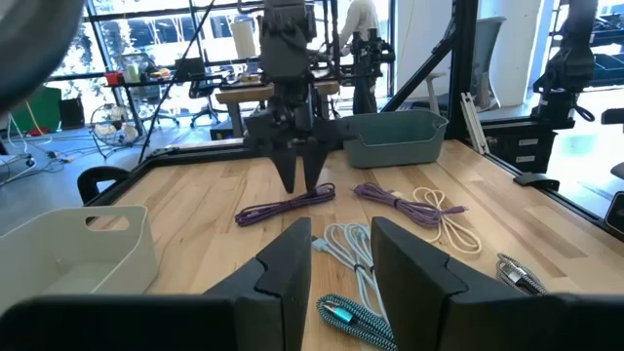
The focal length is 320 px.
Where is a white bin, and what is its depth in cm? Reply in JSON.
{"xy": [63, 257], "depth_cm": 38.6}
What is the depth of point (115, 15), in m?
4.137
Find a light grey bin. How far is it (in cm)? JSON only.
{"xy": [400, 135], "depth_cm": 71.7}
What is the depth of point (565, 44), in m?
0.660
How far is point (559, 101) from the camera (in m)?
0.725
